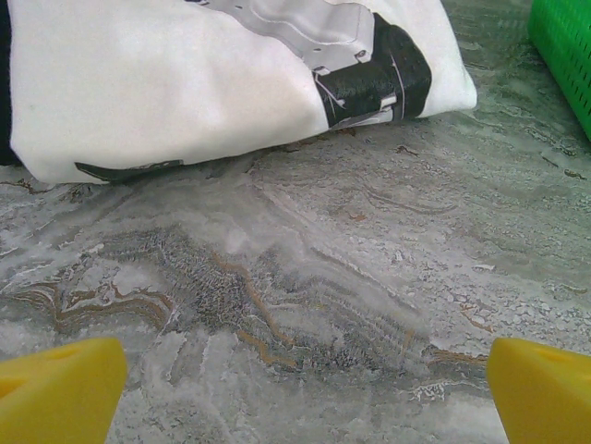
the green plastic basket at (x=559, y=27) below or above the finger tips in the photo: Above
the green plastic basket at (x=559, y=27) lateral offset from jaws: Right 6.9 inches
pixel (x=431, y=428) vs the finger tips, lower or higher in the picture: Lower
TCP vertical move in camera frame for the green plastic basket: Up
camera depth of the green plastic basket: 9.7 inches
